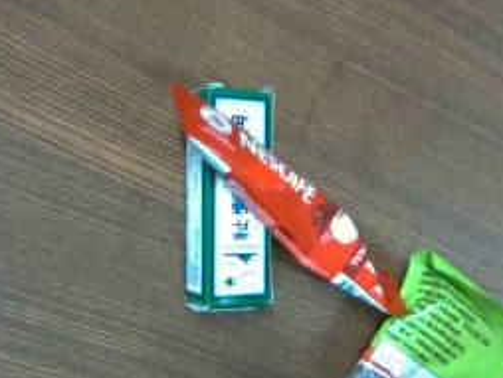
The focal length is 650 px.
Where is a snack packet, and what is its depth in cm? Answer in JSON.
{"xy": [303, 218], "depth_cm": 28.3}
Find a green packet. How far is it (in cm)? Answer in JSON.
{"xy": [452, 359], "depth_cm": 31.4}
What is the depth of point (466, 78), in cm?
35.3
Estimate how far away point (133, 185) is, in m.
0.289
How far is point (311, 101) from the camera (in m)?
0.320
